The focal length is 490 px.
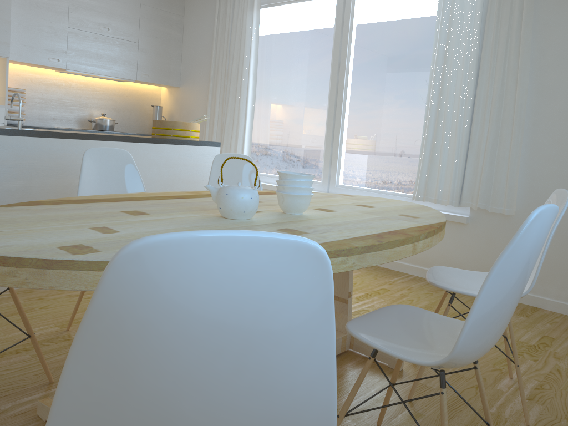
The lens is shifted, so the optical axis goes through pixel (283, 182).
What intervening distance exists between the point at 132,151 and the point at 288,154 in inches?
76.2

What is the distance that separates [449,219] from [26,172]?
2.92 m

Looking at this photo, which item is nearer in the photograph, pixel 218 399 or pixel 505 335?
pixel 218 399

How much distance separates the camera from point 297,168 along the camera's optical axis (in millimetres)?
4919

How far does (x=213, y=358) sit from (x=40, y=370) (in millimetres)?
1752

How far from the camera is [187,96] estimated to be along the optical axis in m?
5.93

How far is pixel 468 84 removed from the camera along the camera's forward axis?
3579 mm

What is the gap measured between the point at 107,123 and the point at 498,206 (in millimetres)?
4105

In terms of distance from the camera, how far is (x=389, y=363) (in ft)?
7.45

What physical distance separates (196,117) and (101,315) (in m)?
5.41

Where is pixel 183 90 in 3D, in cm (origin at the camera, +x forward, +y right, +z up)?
(598, -123, 112)

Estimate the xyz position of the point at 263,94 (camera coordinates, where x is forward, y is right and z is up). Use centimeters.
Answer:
(521, -21, 93)

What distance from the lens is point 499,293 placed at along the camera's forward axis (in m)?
1.19

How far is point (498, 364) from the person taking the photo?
2.40 meters

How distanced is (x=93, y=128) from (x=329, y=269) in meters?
5.38

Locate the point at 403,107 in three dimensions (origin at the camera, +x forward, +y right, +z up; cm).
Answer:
(413, 101, 63)

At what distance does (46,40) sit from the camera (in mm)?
4800

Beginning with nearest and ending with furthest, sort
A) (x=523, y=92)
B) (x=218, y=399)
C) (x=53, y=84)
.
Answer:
(x=218, y=399) < (x=523, y=92) < (x=53, y=84)

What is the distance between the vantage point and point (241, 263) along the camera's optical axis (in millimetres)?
572

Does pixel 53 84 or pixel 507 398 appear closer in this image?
pixel 507 398

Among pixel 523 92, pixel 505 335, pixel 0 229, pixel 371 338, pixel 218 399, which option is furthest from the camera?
pixel 523 92

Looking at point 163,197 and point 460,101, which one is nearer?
point 163,197

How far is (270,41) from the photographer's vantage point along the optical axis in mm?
5139
